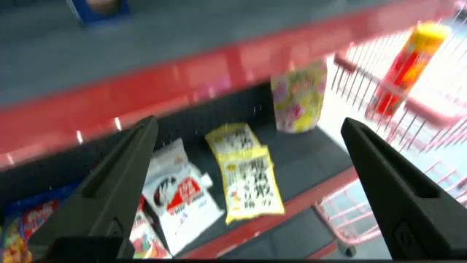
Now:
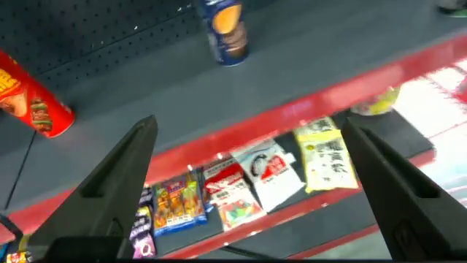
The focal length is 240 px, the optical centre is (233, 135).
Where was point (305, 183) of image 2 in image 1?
[224, 211]
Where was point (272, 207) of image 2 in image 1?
[180, 247]
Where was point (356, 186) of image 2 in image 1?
[283, 212]
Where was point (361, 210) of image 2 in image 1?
[293, 243]
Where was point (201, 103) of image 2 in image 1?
[25, 66]
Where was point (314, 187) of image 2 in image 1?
[236, 216]
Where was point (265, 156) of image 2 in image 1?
[174, 180]
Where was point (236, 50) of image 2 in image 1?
[100, 0]
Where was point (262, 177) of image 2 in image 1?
[169, 207]
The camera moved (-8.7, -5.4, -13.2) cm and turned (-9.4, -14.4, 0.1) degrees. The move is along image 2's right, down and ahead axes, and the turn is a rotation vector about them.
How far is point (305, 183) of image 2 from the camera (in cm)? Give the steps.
Match in image 1: (224, 211)
Lens distortion: small
Without the rotation = (224, 211) rotated by (9.4, 14.4, -0.1) degrees = (285, 170)
Disparity in x = 285 - 305 = -20 px
Pixels from centre = 285 - 233 = 52 px
Depth = (focal length · move right - pixels from centre · move ahead) / disparity = (240 · (-8.7) - 52 · (-13.2)) / (-20) = (-2088 - (-686.4)) / (-20) = -1401.6 / (-20) = 70.1 cm
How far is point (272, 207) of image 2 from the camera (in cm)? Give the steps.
Match in image 1: (180, 247)
Lens distortion: small
Without the rotation = (180, 247) rotated by (9.4, 14.4, -0.1) degrees = (243, 200)
Disparity in x = 243 - 272 = -29 px
Pixels from centre = 243 - 233 = 10 px
Depth = (focal length · move right - pixels from centre · move ahead) / disparity = (240 · (-8.7) - 10 · (-13.2)) / (-29) = (-2088 - (-132)) / (-29) = -1956 / (-29) = 67.4 cm
